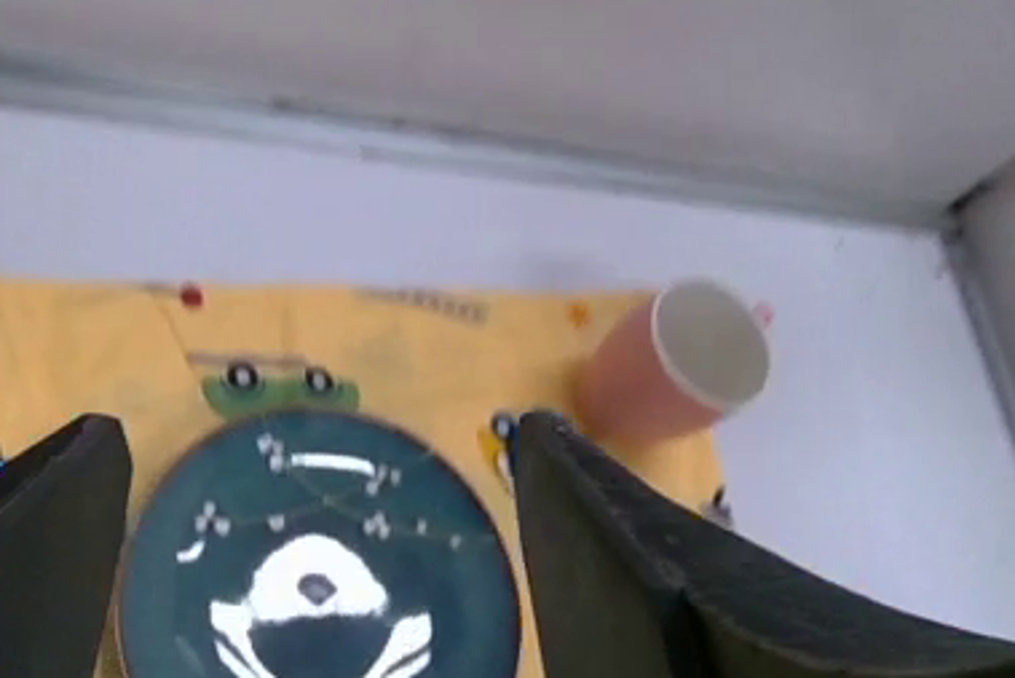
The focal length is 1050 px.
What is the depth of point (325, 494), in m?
0.567
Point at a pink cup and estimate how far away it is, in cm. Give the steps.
Location: (684, 357)
Opposite edges: (632, 309), (705, 427)
Span in the image = sqrt((705 - 632)^2 + (427 - 309)^2) = 139 px
Real span ≈ 7.8 cm
Distance = focal length * real span / span in the image = 1050 * 7.8 / 139 = 58.9 cm
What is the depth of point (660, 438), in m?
0.625
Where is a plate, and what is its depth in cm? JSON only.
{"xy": [314, 606], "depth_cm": 54.6}
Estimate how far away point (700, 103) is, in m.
0.738
